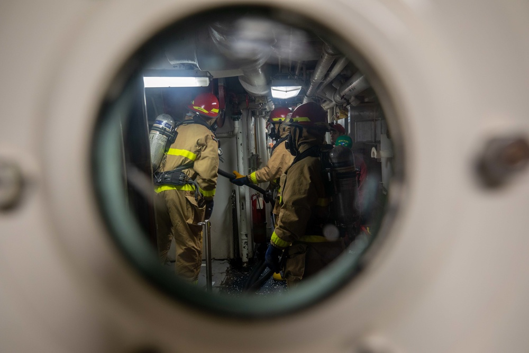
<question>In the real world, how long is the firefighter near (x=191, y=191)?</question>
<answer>160 centimetres</answer>
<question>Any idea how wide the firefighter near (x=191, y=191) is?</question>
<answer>52 centimetres</answer>
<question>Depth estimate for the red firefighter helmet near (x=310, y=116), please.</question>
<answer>236 centimetres</answer>
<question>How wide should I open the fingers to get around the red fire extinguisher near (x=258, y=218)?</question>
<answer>16 centimetres</answer>
